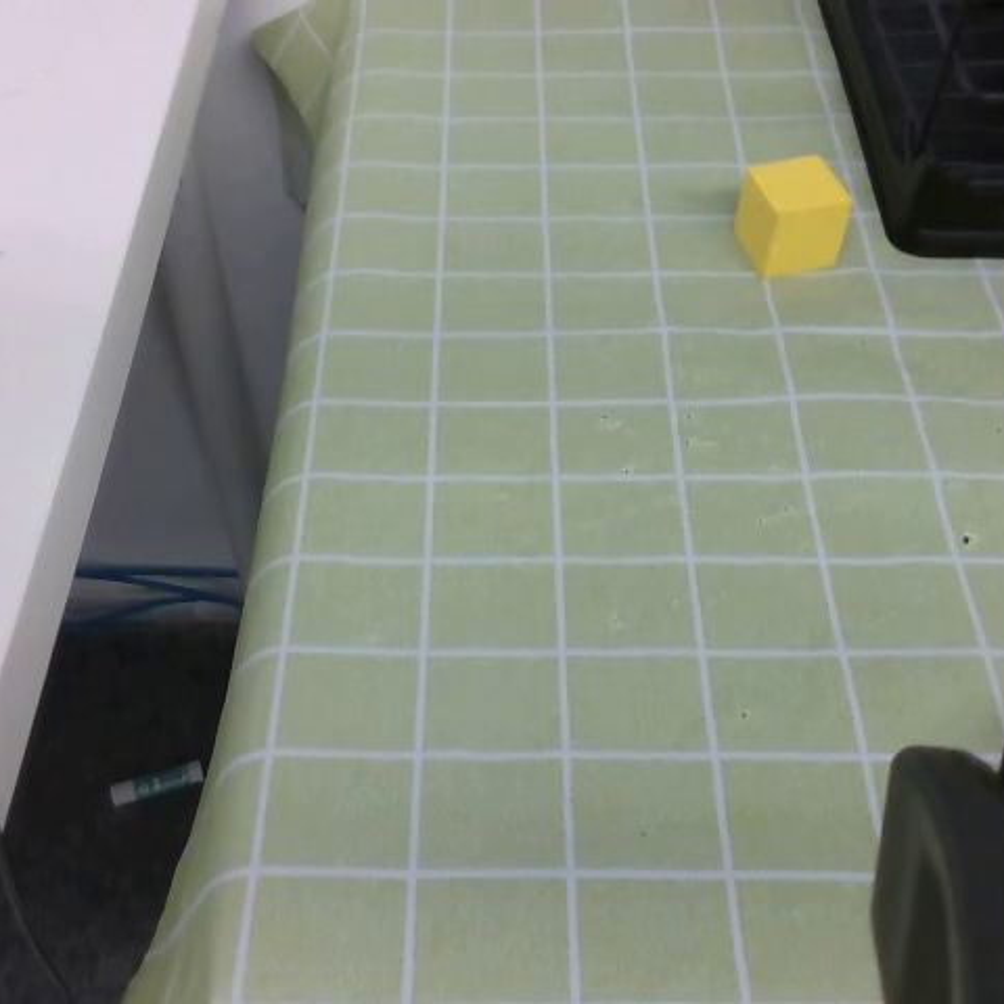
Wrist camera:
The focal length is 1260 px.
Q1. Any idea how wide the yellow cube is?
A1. Around 0.055 m across.

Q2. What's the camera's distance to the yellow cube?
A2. Roughly 0.558 m from the viewpoint.

